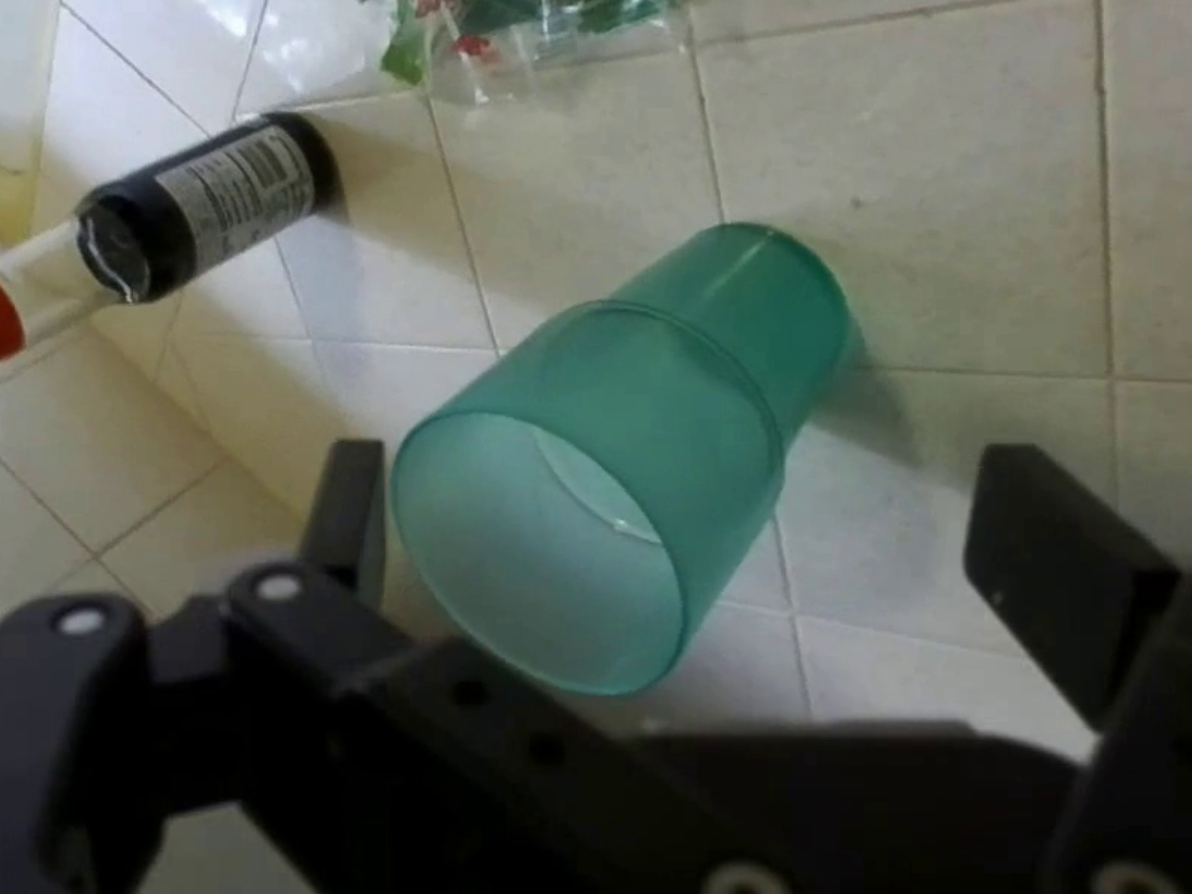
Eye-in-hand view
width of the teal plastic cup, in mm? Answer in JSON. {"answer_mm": 79}
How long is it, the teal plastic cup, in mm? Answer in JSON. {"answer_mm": 153}
